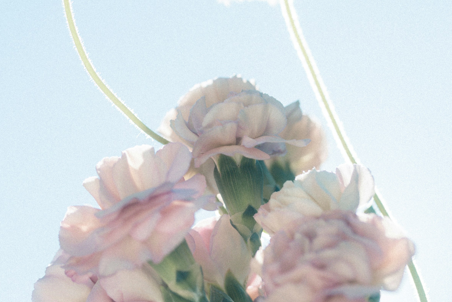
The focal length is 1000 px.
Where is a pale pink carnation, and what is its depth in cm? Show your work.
Position in the image: (233, 122)
Edge pixels: (165, 116), (308, 137)
Span in the image = √((308 - 165)² + (137 - 116)²) = 145 px
Real span ≈ 4.4 cm
Distance = focal length × real span / span in the image = 1000 × 4.4 / 145 = 30.3 cm
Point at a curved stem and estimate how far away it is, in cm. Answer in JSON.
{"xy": [353, 159], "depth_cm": 31.1}
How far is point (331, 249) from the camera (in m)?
0.239
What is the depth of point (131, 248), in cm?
25.5
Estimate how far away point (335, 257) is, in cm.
23.7
